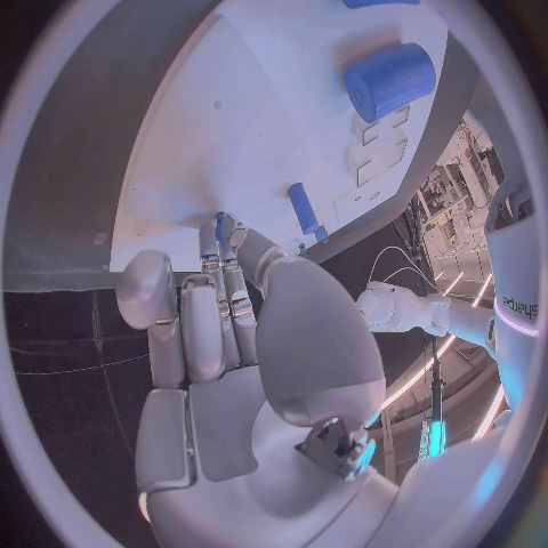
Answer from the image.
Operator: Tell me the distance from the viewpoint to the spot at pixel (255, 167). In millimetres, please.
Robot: I'd estimate 112 millimetres.
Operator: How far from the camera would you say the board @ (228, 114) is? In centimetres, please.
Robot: Looks like 6.9 centimetres.
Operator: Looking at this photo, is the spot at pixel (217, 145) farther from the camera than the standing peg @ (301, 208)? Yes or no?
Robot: No.
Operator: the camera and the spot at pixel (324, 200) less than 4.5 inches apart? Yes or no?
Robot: No.
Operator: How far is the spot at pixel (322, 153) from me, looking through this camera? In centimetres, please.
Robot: About 12.1 centimetres from the camera.
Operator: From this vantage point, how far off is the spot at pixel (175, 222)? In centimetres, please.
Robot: 12.4 centimetres from the camera.
